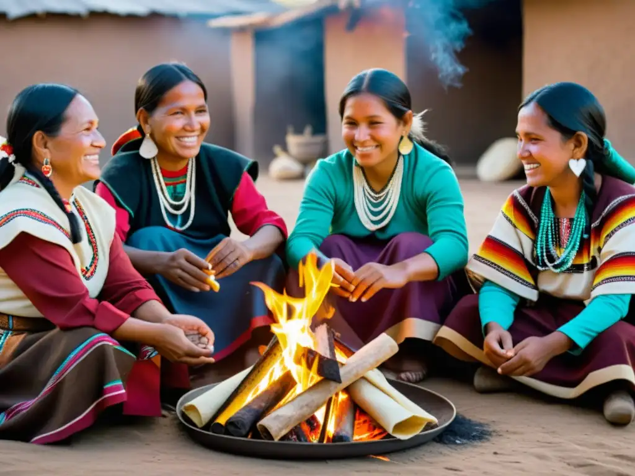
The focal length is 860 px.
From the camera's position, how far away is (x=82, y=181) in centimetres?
334

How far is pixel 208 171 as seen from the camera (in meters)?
4.26

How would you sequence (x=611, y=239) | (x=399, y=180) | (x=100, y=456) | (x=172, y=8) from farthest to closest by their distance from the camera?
(x=172, y=8) → (x=399, y=180) → (x=611, y=239) → (x=100, y=456)

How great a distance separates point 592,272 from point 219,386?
1667 mm

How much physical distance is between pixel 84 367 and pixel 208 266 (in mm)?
906

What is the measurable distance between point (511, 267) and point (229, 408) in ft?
4.90

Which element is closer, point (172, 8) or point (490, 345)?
point (490, 345)

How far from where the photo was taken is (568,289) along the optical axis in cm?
376

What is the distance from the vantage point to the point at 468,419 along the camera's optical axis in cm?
344

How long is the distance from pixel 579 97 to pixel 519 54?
37.2 feet

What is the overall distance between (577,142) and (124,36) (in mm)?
12449

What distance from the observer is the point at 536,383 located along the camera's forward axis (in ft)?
12.0

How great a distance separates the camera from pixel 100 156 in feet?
48.2

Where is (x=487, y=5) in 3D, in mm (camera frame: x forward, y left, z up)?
(13242, -2606, 3565)

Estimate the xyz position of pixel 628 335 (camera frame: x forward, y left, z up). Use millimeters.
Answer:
(3512, -1263, -397)

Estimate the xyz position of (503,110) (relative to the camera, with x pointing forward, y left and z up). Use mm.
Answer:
(14484, -3110, 2144)

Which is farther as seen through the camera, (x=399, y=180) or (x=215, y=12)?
(x=215, y=12)

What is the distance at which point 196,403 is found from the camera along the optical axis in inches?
123

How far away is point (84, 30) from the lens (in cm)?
1466

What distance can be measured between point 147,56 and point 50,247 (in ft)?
41.1

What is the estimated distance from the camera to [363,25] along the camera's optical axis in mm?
12781

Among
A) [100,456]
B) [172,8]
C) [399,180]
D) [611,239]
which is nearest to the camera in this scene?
[100,456]

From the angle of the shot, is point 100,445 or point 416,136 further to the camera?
point 416,136
